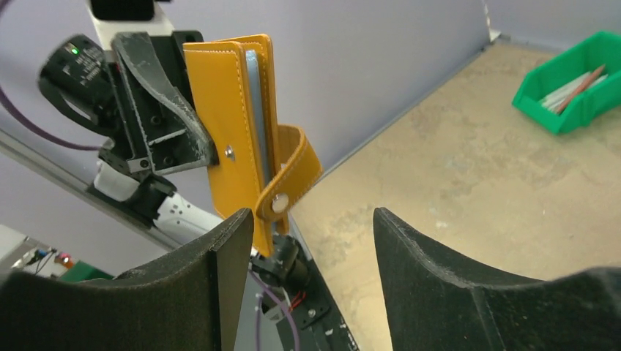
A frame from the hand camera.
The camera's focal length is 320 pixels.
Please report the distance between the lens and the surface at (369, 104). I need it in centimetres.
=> Roughly 85.5 cm.
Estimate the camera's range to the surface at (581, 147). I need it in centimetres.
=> The surface at (581, 147) sits about 54.1 cm away.
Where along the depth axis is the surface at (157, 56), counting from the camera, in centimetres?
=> I'd say 22.3 cm.
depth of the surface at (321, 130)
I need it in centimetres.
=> It's 84.5 cm away.
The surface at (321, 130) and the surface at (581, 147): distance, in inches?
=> About 21.4 in.
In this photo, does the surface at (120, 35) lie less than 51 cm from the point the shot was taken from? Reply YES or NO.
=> YES
